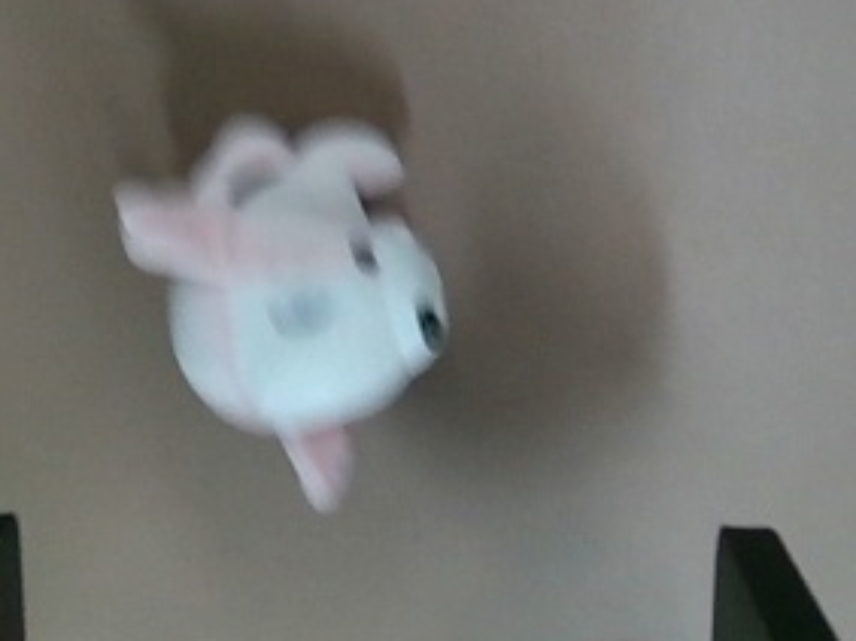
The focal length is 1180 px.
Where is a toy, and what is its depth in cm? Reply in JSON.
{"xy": [308, 308], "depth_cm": 49.8}
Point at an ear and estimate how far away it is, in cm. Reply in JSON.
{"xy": [323, 457], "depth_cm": 57.6}
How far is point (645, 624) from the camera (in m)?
0.742
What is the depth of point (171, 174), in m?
0.610
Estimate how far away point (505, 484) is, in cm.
69.4
